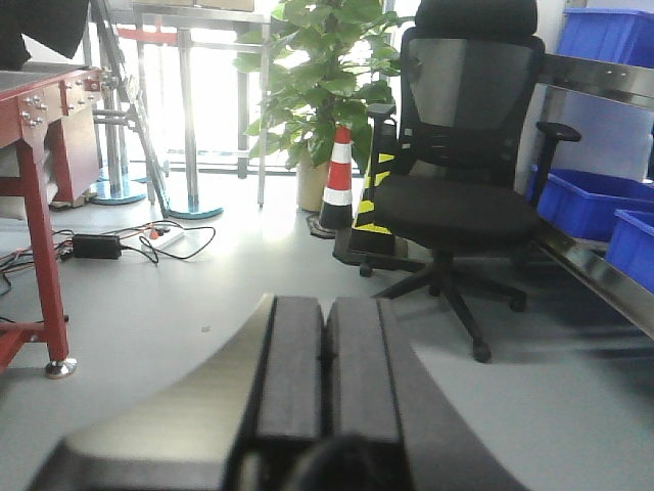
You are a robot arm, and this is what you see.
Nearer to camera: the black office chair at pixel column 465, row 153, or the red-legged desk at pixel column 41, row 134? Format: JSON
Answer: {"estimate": "red-legged desk"}
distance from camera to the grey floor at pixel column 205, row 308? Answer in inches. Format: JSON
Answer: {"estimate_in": 67.5}
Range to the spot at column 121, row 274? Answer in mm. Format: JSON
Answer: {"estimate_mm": 1899}
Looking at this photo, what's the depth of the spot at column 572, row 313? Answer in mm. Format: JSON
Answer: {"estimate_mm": 1827}
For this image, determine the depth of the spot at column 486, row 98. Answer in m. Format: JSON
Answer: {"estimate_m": 1.746}
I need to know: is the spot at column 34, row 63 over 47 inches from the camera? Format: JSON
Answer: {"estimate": true}
